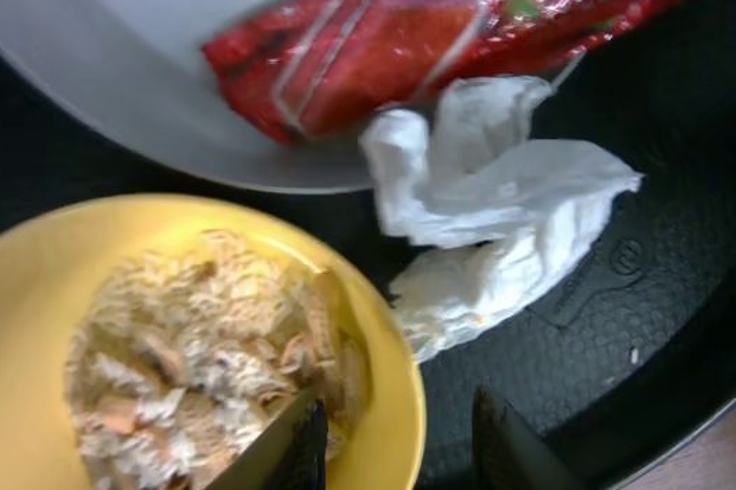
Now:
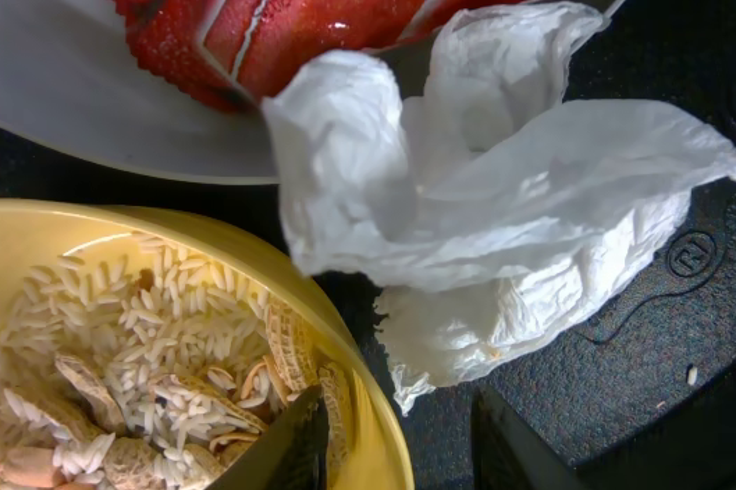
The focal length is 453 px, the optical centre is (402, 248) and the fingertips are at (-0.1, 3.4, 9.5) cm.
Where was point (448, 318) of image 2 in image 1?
[448, 293]
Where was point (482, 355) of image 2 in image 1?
[471, 323]
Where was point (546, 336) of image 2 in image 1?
[517, 305]
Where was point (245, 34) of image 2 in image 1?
[309, 89]
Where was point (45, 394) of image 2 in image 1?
[129, 357]
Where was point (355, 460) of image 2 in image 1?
[372, 413]
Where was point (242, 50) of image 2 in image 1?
[306, 99]
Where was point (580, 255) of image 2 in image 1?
[539, 243]
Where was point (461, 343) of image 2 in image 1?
[456, 312]
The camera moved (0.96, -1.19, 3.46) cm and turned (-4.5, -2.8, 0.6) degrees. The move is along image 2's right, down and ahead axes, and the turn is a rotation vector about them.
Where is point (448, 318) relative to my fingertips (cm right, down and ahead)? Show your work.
In image 1: (448, 293)
Lens distortion: small
Without the rotation = (448, 293) rotated by (4.5, 2.8, -0.6) degrees = (471, 257)
Disparity in y = 257 − 318 = -61 px
Pixels from centre = 257 − 248 = 9 px
Depth = (focal length × move down − pixels from centre × move ahead) / disparity = (453 × (-1.19) − 9 × 3.46) / (-61) = (-539.07 − 31.14) / (-61) = -570.21 / (-61) = 9.3 cm
Right of the camera = (x − centre x) × depth / focal length = (448 − 402) × 9.3 / 453 = 0.9 cm
Down from the camera = (y − centre y) × depth / focal length = (318 − 248) × 9.3 / 453 = 1.4 cm
From the fingertips = (right, down, depth) − fingertips = (0.9, 1.4, 9.3) − (-0.1, 3.4, 9.5) = (1.0, -2.0, -0.2) cm
Between the fingers? no
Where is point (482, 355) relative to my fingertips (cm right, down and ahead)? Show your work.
In image 1: (471, 323)
Lens distortion: small
Without the rotation = (471, 323) rotated by (4.5, 2.8, -0.6) degrees = (494, 286)
Disparity in y = 286 − 355 = -69 px
Pixels from centre = 286 − 248 = 38 px
Depth = (focal length × move down − pixels from centre × move ahead) / disparity = (453 × (-1.19) − 38 × 3.46) / (-69) = (-539.07 − 131.48) / (-69) = -670.55 / (-69) = 9.7 cm
Right of the camera = (x − centre x) × depth / focal length = (482 − 402) × 9.7 / 453 = 1.7 cm
Down from the camera = (y − centre y) × depth / focal length = (355 − 248) × 9.7 / 453 = 2.3 cm
From the fingertips = (right, down, depth) − fingertips = (1.7, 2.3, 9.7) − (-0.1, 3.4, 9.5) = (1.8, -1.1, 0.2) cm
Between the fingers? maybe
